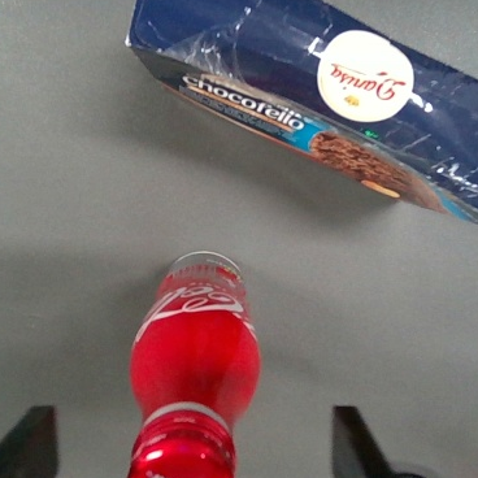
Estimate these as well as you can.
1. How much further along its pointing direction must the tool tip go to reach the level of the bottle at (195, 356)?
0.020 metres
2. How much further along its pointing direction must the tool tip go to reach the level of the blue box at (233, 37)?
0.023 metres
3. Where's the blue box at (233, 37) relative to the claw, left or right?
Right
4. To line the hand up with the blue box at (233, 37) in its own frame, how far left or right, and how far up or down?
0.014 metres right and 0.120 metres up
